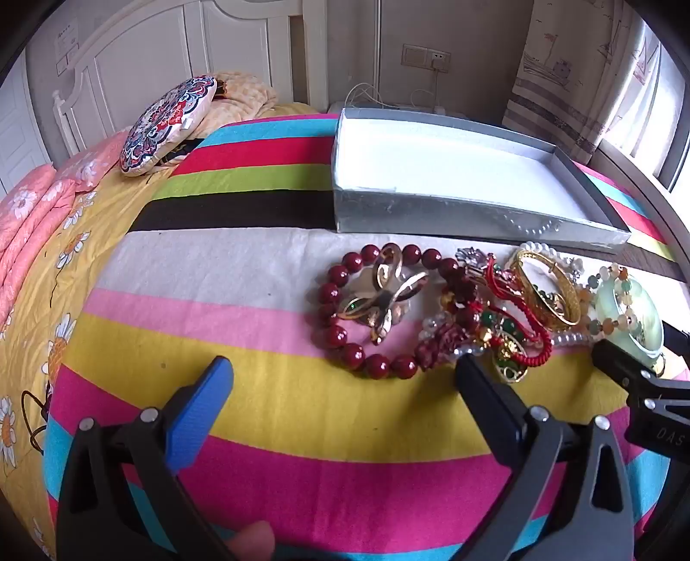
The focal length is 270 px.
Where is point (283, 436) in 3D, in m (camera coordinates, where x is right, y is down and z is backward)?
(-0.027, 0.068, -0.102)

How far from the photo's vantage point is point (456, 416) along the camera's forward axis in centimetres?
10.6

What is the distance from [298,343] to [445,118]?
285 millimetres

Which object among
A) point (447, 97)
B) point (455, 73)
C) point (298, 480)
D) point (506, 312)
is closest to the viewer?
point (298, 480)

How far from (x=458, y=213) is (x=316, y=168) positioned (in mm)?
135

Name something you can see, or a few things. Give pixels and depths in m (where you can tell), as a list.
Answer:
- gold bangle (547, 297)
- folded blanket (241, 102): 0.625 m
- dark red bead bracelet (370, 362)
- patterned round cushion (167, 123): 0.453 m
- gold brooch (378, 297): 0.127 m
- empty silver box (452, 217): 0.158 m

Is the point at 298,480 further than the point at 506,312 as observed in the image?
No

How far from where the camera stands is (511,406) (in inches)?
2.63

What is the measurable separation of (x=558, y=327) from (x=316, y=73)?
959 millimetres

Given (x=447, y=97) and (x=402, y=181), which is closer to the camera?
(x=402, y=181)

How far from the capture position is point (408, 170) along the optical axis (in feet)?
0.720

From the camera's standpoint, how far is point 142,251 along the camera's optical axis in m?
0.171

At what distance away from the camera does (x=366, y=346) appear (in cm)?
12.3

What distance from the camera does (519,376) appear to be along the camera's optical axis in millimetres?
104

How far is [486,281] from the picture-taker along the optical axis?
130 mm

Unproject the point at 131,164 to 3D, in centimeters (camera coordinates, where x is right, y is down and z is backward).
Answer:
(-56.8, -32.1, -48.2)

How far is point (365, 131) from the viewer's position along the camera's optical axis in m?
0.259

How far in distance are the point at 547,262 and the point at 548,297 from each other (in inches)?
1.55
